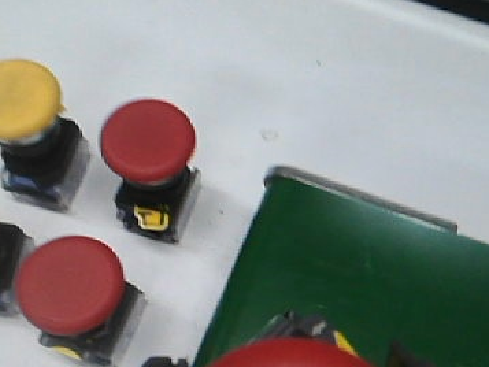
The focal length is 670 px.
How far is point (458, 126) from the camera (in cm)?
36.6
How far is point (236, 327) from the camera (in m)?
0.250
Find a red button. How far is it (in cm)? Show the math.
Pixel: (71, 280)
Opposite edges: (18, 298), (123, 272)
Size in pixels = sqrt((123 - 18)**2 + (298 - 272)**2) = 108 px
Physical size ~ 3.8 cm
Distance = focal length * physical size / size in pixels = 670 * 3.8 / 108 = 23.6 cm
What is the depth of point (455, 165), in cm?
35.7
